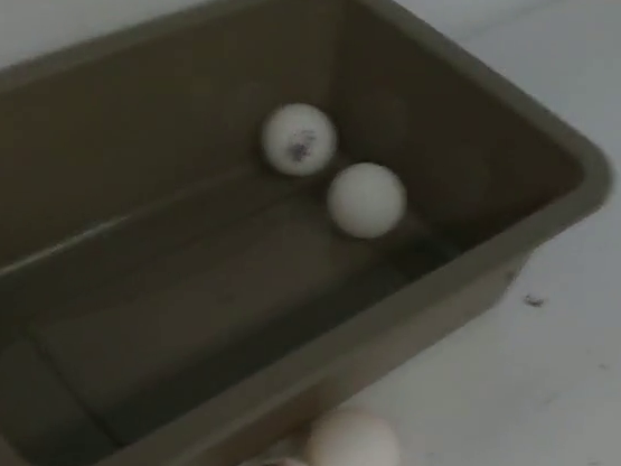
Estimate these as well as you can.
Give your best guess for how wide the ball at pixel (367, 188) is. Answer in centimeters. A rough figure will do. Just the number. 4
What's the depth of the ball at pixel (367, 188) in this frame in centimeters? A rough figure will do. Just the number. 53
